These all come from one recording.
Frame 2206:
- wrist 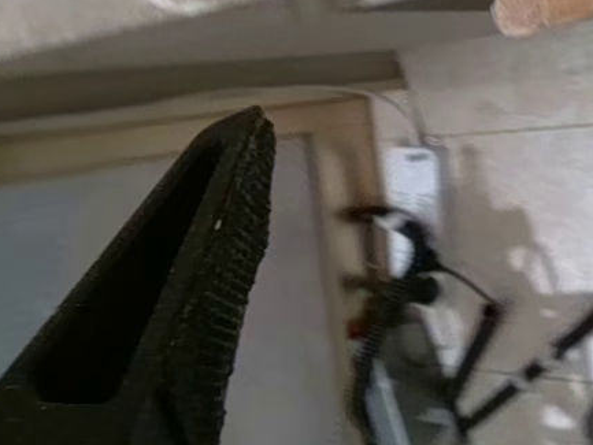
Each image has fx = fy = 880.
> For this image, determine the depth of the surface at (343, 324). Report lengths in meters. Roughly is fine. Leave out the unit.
1.3
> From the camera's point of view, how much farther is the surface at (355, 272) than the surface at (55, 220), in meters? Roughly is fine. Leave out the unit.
0.3
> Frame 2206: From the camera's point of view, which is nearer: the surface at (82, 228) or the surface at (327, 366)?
surface at (82, 228)
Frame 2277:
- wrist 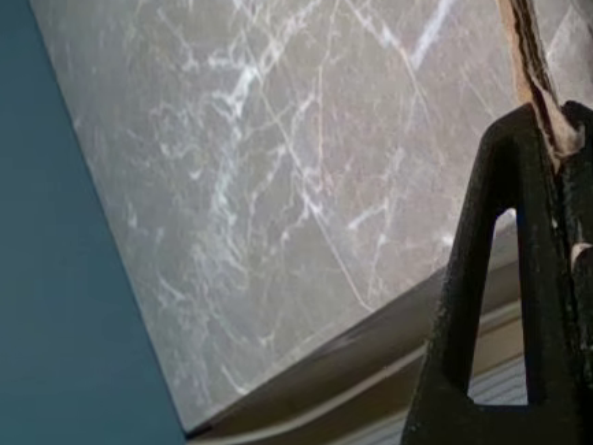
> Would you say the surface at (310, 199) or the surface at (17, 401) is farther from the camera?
surface at (17, 401)
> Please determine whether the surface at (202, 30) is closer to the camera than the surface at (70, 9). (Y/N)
Y.
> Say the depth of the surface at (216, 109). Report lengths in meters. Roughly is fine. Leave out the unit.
0.3
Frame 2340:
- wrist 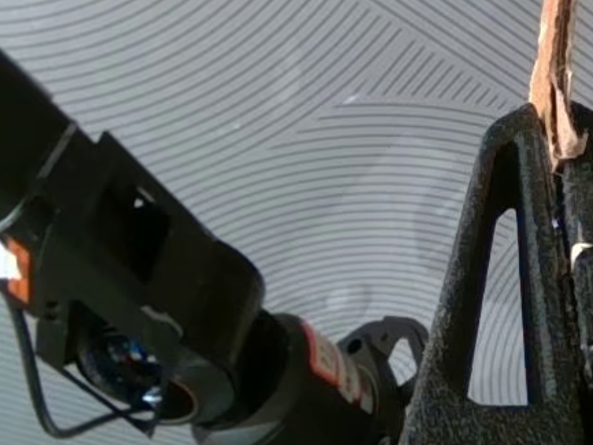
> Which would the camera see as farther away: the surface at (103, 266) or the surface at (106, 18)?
surface at (106, 18)
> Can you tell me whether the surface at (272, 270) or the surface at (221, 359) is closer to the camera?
surface at (221, 359)
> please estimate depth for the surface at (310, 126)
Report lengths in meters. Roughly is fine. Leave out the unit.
0.8
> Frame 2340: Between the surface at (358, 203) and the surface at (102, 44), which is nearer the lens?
surface at (102, 44)
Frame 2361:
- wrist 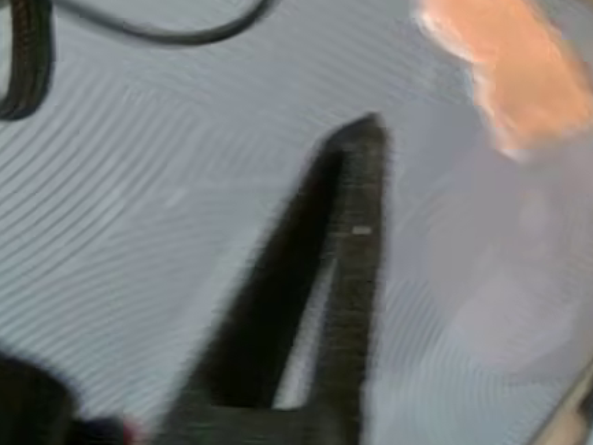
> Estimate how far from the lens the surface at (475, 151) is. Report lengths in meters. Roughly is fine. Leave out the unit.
1.0
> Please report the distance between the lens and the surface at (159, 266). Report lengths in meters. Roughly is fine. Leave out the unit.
0.9
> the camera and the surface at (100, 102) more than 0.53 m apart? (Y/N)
Y.
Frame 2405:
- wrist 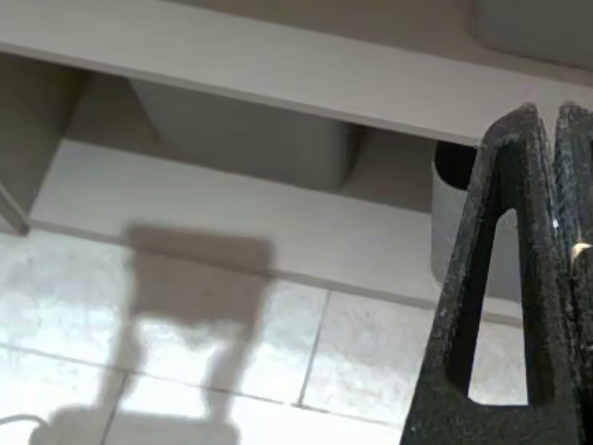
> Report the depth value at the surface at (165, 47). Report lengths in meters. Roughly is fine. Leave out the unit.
0.7
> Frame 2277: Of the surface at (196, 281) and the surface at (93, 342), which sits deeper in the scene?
surface at (93, 342)
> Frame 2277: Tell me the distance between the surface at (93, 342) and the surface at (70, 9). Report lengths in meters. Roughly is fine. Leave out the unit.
0.3
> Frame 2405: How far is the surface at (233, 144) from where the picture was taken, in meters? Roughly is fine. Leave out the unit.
1.0
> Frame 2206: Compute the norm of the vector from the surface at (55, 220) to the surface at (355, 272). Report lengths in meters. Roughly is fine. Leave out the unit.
0.5
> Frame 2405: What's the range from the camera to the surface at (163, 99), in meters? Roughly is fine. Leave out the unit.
1.0
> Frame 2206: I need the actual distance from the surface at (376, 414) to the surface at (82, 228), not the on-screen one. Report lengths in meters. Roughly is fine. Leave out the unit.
0.5
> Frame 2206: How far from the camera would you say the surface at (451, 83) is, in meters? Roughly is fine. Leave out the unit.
1.2
